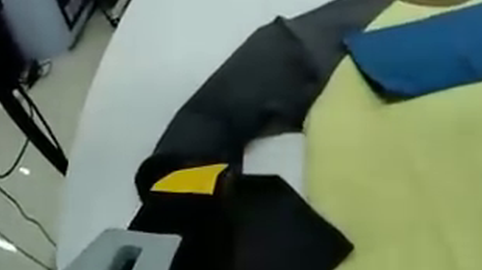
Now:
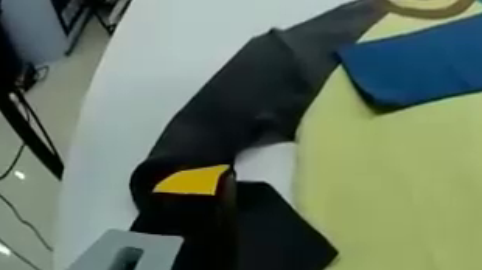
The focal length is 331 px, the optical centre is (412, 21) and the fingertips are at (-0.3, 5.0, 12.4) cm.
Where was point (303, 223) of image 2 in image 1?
[316, 216]
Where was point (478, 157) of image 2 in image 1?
out of view
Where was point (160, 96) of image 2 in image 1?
[167, 88]
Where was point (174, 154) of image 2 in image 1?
[181, 147]
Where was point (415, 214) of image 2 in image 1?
[429, 206]
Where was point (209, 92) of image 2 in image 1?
[216, 82]
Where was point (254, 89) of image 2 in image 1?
[261, 79]
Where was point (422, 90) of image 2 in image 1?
[430, 79]
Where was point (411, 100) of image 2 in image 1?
[420, 89]
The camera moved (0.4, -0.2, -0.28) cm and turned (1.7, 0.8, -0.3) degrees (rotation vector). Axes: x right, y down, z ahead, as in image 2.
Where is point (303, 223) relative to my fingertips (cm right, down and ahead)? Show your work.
Same point in image 1: (316, 216)
Lens distortion: too large to triangulate
Estimated depth ≈ 17.1 cm
Right of the camera ≈ -6.8 cm
Down from the camera ≈ 12.7 cm
Offset = (right, down, depth) - fingertips = (-6.8, 12.7, 17.1) - (-0.3, 5.0, 12.4) = (-6.5, 7.7, 4.7) cm
Is that point where the fingertips would close? no
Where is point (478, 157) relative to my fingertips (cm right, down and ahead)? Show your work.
Same point in image 1: out of view, so can't triangulate
Estimated depth ≈ 23.1 cm
Right of the camera ≈ 5.0 cm
Down from the camera ≈ 10.2 cm
Offset = (right, down, depth) - fingertips = (5.0, 10.2, 23.1) - (-0.3, 5.0, 12.4) = (5.3, 5.2, 10.7) cm
Is that point where the fingertips would close? no
